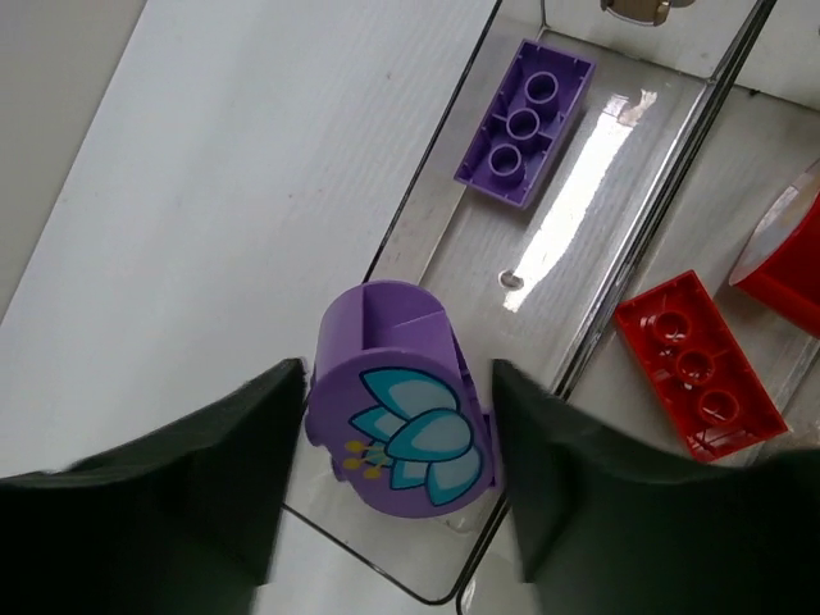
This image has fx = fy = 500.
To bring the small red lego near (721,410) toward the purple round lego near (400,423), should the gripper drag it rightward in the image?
no
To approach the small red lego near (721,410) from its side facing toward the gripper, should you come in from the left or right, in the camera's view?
left
